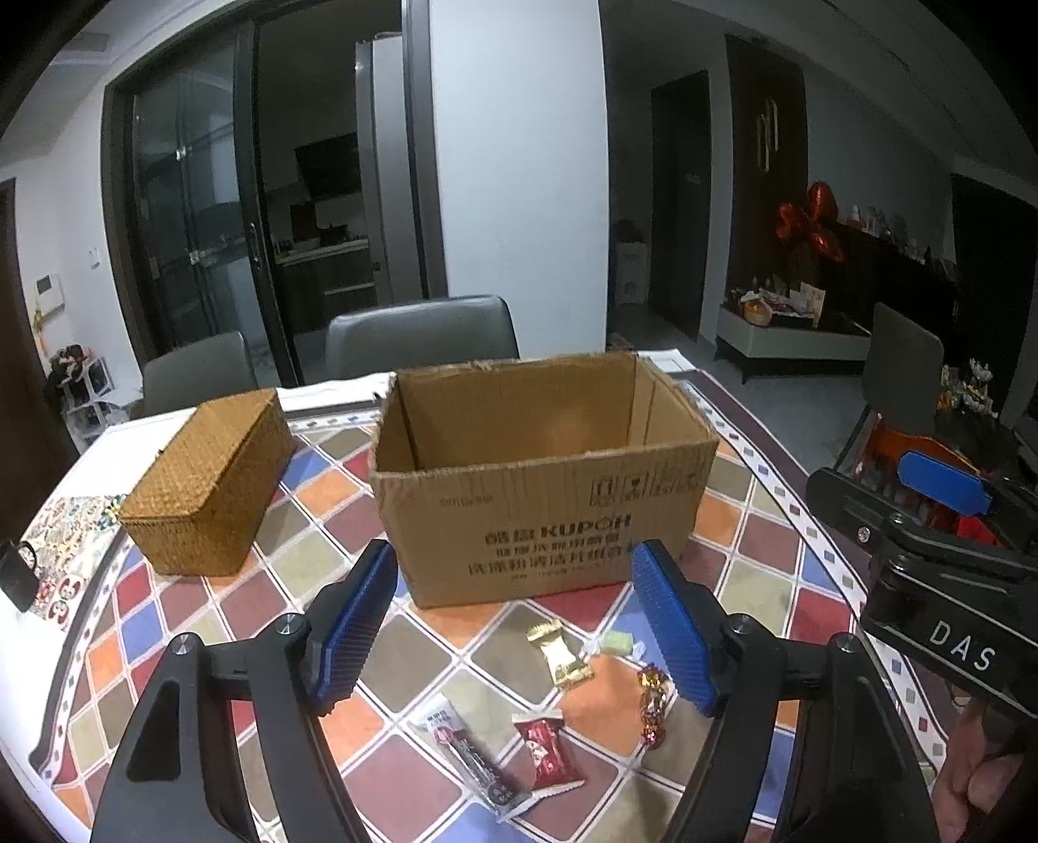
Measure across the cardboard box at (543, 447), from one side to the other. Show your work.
Real span: about 20.1 cm
Edge pixels: (534, 361), (558, 591)
Span in pixels = sqrt((558 - 534)^2 + (591 - 361)^2) = 231 px
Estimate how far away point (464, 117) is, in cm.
99.1
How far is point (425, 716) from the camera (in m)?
0.22
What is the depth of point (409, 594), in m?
0.33
